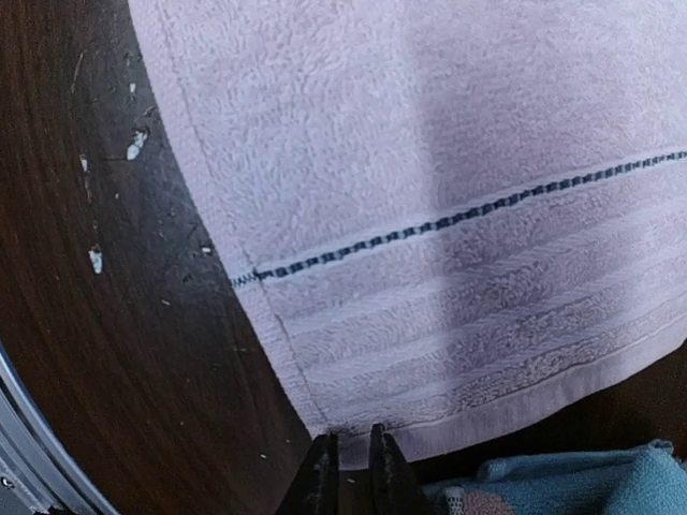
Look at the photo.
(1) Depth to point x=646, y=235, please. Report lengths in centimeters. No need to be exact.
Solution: 8
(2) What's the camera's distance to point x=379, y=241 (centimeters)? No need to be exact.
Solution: 8
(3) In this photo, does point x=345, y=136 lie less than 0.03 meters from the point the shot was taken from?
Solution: no
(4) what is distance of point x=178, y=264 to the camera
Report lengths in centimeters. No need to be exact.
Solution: 8
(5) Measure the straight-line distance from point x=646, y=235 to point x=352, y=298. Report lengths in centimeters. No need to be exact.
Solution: 9
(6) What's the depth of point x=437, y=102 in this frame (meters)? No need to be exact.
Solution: 0.07
